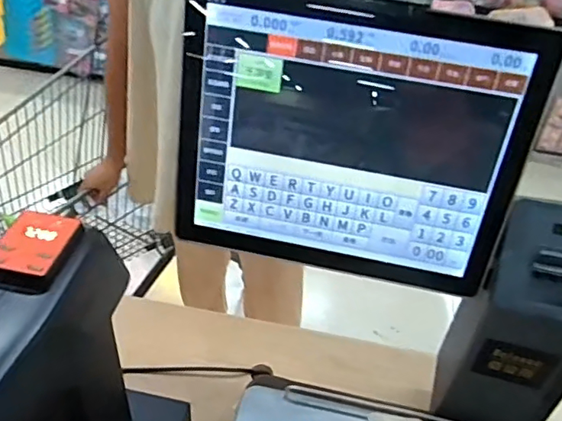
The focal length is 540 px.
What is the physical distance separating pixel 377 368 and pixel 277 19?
0.55 metres

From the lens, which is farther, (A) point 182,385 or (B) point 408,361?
(B) point 408,361

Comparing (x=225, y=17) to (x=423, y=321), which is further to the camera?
(x=423, y=321)

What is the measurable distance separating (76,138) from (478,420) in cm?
146.3

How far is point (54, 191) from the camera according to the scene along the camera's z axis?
1649mm

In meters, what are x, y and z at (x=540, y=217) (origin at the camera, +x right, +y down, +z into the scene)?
(0.268, 0.010, 0.557)

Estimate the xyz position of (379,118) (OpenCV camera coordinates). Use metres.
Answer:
(0.215, -0.191, 1.194)

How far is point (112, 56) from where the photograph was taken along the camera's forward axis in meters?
1.12

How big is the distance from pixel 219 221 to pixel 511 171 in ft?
1.03

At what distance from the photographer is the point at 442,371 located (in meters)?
0.72

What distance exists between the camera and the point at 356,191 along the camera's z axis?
58.0 centimetres

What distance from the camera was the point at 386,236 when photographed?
58.7 cm

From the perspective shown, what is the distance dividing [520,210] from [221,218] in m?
0.32

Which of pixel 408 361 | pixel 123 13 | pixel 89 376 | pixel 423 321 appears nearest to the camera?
pixel 89 376

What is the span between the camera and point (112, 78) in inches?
45.05

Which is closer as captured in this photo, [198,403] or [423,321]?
[198,403]

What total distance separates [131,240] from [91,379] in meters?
0.98

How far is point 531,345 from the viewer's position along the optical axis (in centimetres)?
56.4

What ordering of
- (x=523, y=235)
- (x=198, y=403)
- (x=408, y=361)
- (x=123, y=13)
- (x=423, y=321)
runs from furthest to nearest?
(x=423, y=321)
(x=123, y=13)
(x=408, y=361)
(x=198, y=403)
(x=523, y=235)

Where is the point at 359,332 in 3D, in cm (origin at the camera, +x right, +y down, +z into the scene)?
(30.2, 47.3, 201.6)

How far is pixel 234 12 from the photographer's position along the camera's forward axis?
1.769 ft

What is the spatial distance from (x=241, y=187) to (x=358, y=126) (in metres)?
0.69

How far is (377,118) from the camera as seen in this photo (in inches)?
47.04
